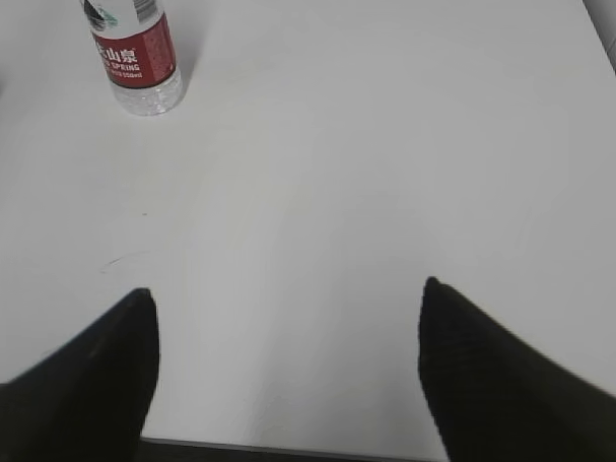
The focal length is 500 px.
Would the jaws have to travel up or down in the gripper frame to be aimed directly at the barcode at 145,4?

up

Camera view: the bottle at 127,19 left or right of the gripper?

left

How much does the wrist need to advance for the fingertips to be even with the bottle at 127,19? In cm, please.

31.3

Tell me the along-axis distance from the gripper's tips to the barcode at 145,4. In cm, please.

31.7

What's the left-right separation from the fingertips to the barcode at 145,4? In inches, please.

left 4.0

